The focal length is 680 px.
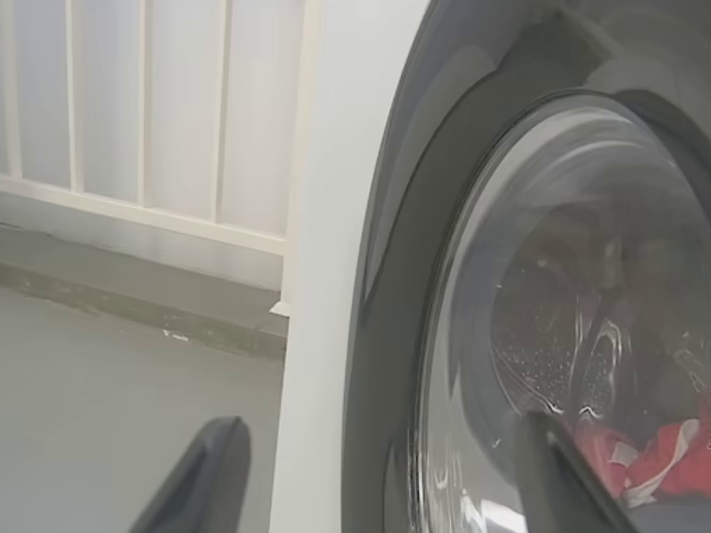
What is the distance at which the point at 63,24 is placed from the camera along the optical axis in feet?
5.06

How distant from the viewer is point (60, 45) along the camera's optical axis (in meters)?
1.56

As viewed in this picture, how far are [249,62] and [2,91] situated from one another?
24.98 inches

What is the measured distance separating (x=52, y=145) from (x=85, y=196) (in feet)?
0.47

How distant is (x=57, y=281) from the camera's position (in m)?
1.61

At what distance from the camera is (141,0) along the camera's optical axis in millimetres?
1456

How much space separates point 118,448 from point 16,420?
0.20 m

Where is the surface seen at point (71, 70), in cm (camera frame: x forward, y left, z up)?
(155.0, 60.9, 41.7)

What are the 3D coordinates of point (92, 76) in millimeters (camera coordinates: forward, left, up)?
(1561, 568, 408)

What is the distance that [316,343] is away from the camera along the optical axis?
541mm

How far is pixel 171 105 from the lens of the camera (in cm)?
152.1

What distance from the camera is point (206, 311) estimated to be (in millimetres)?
1516

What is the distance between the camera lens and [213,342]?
4.959 ft

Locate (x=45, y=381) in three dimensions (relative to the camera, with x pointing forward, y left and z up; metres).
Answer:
(1.292, 0.592, -0.222)

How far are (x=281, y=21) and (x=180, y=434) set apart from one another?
0.81 metres

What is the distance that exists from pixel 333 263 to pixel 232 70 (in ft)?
3.39

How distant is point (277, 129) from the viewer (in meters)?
1.45
